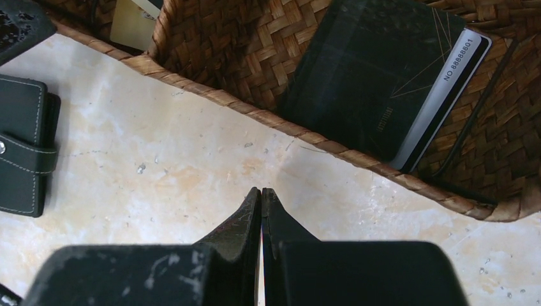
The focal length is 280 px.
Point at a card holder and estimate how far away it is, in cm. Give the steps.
Pixel: (29, 105)
Edges: (30, 80), (30, 215)
Apparent span = 215 − 80 = 135 px
Real span ≈ 10.4 cm
Depth = focal length × real span / apparent span = 280 × 10.4 / 135 = 21.6 cm
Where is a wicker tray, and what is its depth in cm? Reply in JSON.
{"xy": [229, 46], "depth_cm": 17.2}
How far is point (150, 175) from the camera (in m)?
0.205
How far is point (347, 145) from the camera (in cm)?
16.4
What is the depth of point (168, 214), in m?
0.206
